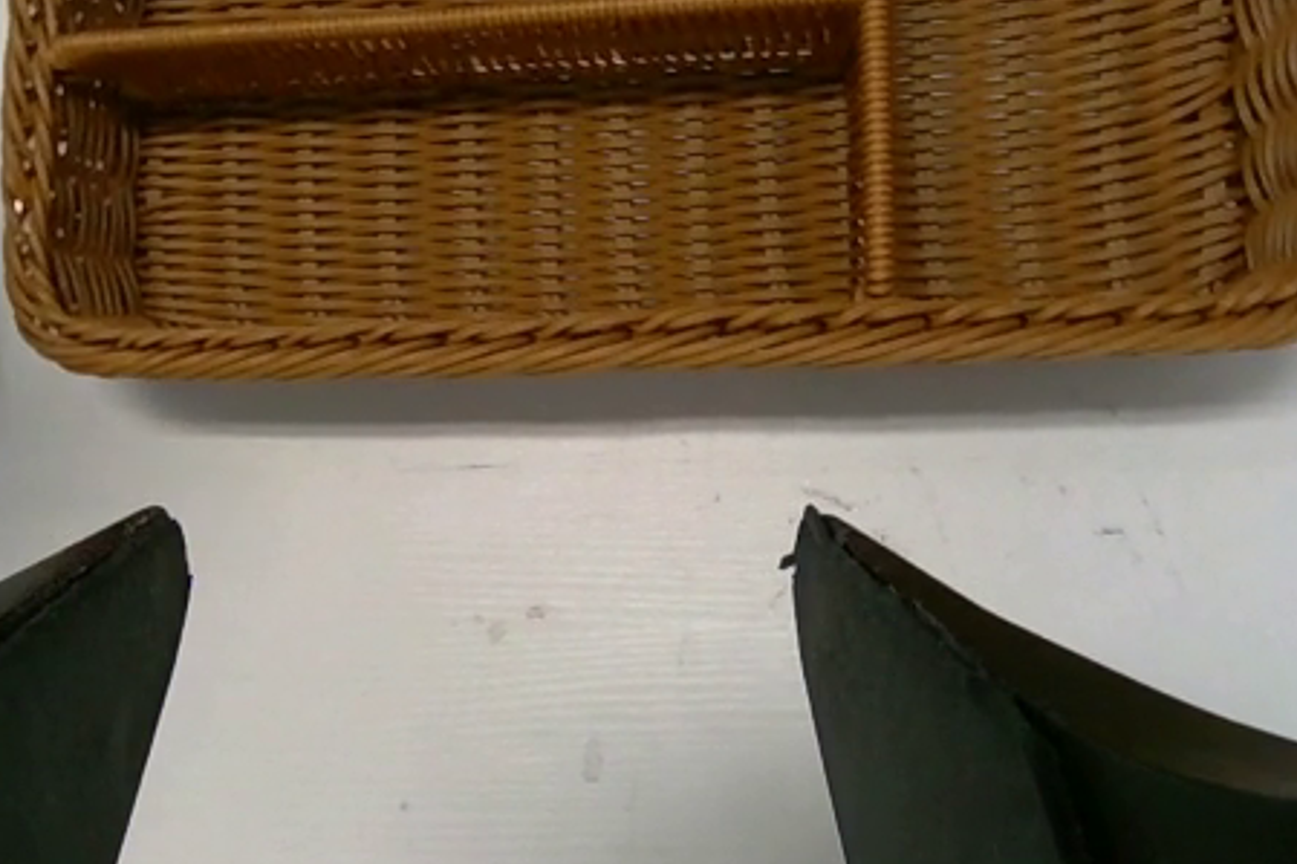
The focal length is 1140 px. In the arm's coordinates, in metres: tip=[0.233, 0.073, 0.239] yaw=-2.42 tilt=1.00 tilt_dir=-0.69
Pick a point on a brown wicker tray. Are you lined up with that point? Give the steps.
Brown wicker tray: at (460, 36)
Where the gripper would land, going straight down: (680, 526)
Error right in the image ≈ -0.058 m
Error up in the image ≈ 0.144 m
Image right, in the arm's axes = (cos(yaw), sin(yaw)) = (cos(-2.42), sin(-2.42)) = (-0.751, -0.661)
Image up, in the arm's axes = (-sin(yaw), cos(yaw)) = (0.661, -0.751)
Move = error right × image right + error up × image up = -0.058 × (-0.751, -0.661) + 0.144 × (0.661, -0.751) = (0.139, -0.070) m
Goal = tip + move = (0.233, 0.073) + (0.139, -0.070) = (0.372, 0.003) m
Length of the move = √(0.139² + (-0.070)²) = 0.156 m
Lined up (within 0.02 m)? 0.156 ≥ 0.02, so no
